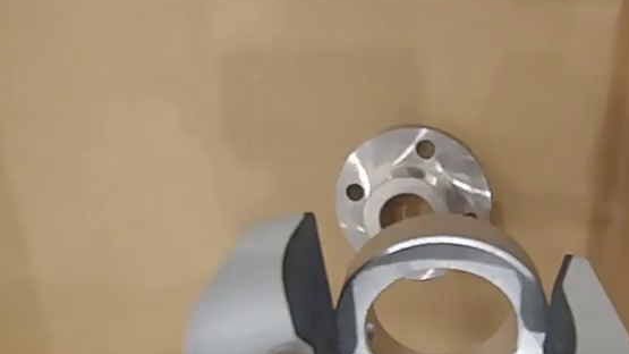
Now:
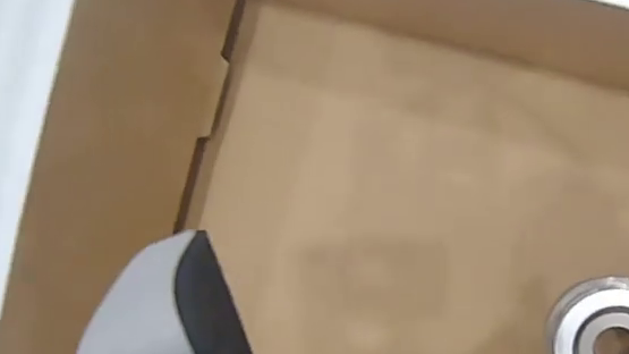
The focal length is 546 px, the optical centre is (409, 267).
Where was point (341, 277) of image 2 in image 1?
[99, 209]
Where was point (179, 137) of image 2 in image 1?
out of view
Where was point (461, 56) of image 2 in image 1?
out of view
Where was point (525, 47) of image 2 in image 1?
out of view
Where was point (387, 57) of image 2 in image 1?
out of view
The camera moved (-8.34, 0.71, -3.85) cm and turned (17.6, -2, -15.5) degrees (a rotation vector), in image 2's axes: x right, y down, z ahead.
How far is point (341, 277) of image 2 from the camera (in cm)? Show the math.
In image 1: (99, 209)
Lens distortion: too large to triangulate
Depth by eye ≈ 26.0 cm
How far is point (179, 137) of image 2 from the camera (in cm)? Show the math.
In image 1: out of view, so can't triangulate
Depth by eye ≈ 24.9 cm
